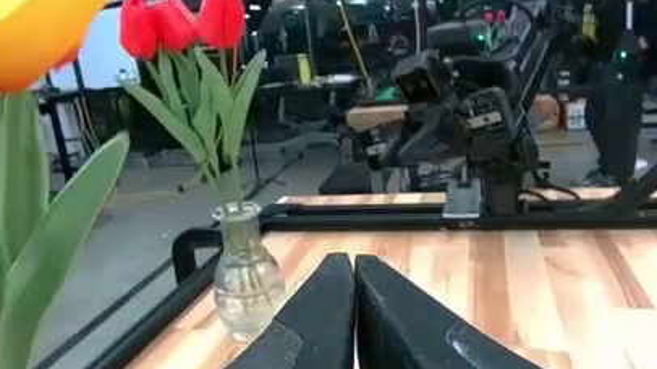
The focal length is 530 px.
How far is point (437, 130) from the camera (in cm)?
57.2
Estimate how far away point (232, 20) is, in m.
0.414
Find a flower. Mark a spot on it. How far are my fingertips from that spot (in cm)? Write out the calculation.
Where the fingertips would meet: pixel (351, 281), depth ≈ 11.0 cm
Flower: pixel (220, 4), depth ≈ 40.1 cm
Ahead = object depth - fingertip depth = 40.1 - 11.0 = 29.1 cm
Right of the fingertips ≈ -7.3 cm
Down from the fingertips ≈ -16.1 cm
Total distance = sqrt(ahead^2 + right^2 + down^2) = sqrt(29.1^2 + (-7.3)^2 + (-16.1)^2) = 34.0 cm
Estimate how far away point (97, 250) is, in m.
3.421
